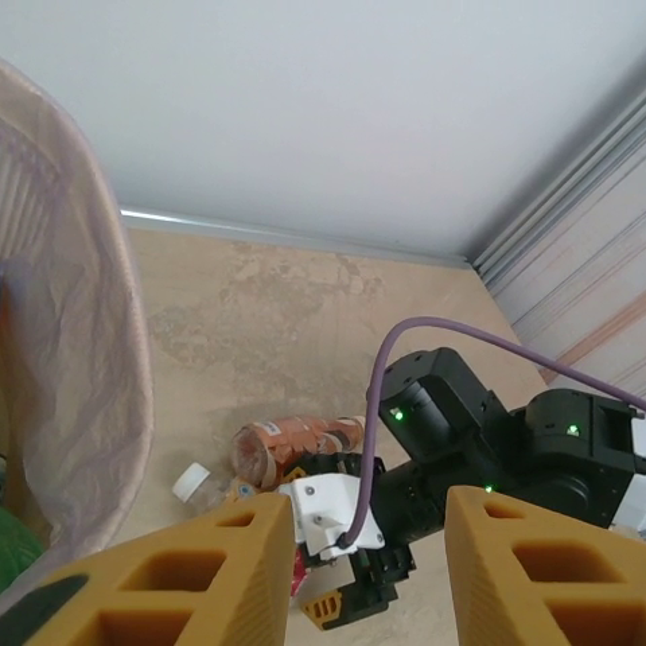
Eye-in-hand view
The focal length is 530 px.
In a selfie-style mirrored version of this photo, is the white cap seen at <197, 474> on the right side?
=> Yes.
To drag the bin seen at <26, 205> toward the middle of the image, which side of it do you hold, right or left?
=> Right.
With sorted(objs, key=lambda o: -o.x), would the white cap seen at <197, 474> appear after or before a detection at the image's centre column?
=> After.
